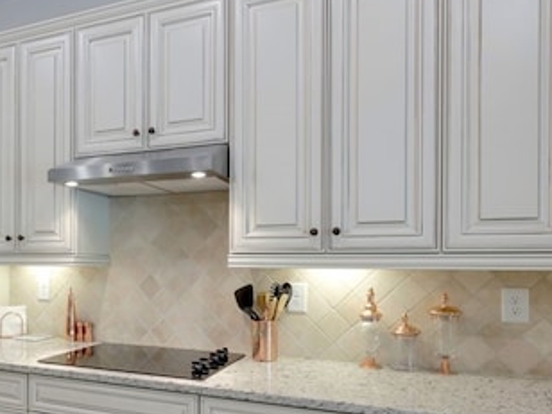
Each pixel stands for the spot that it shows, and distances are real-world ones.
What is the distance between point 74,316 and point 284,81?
1.61 metres

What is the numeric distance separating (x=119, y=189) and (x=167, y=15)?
0.78 m

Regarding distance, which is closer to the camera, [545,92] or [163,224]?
[545,92]

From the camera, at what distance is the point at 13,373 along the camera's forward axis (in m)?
2.10

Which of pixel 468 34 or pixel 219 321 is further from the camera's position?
pixel 219 321

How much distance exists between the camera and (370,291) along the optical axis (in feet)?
7.58

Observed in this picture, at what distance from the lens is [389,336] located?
231cm

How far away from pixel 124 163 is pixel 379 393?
1288mm

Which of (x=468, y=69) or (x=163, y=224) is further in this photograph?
(x=163, y=224)

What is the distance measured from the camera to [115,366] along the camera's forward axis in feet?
6.91

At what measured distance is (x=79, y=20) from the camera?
8.23ft

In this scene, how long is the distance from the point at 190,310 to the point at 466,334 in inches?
46.6

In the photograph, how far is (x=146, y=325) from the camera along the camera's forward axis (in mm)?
2644

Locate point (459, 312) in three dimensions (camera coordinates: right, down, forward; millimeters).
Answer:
(684, 413, 2218)

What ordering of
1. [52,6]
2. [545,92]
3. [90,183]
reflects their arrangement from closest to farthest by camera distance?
[545,92] < [90,183] < [52,6]

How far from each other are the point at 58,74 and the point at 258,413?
178 centimetres

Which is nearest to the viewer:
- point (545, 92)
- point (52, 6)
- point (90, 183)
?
point (545, 92)

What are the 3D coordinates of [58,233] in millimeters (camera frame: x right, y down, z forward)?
(-1035, 123, 2488)

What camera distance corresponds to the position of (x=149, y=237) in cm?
268

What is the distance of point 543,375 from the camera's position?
7.05 feet

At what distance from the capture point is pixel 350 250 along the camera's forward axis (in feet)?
6.84

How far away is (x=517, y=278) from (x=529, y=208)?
1.25 feet

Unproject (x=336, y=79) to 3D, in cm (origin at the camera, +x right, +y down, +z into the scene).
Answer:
(20, -46, 215)
